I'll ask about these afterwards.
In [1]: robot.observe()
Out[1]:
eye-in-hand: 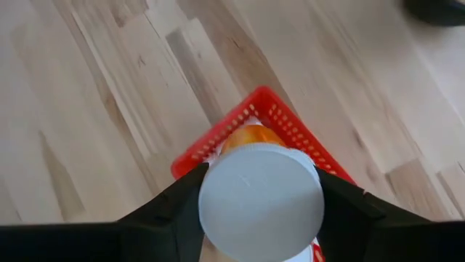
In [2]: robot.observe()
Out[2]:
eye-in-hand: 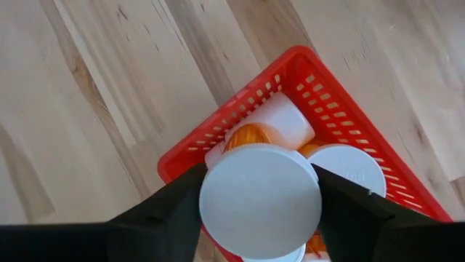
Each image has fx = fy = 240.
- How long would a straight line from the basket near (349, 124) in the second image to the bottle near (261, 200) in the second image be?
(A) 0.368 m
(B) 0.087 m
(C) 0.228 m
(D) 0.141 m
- B
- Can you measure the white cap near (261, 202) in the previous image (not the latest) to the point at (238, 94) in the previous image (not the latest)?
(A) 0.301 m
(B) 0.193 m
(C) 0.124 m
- B
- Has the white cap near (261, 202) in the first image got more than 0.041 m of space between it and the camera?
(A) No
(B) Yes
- B
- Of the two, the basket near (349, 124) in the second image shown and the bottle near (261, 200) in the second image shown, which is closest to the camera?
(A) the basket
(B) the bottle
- B
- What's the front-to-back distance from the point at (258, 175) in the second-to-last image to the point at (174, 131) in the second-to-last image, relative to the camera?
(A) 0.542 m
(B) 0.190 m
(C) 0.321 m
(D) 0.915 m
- B
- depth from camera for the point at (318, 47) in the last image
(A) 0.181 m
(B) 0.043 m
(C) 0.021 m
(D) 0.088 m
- A
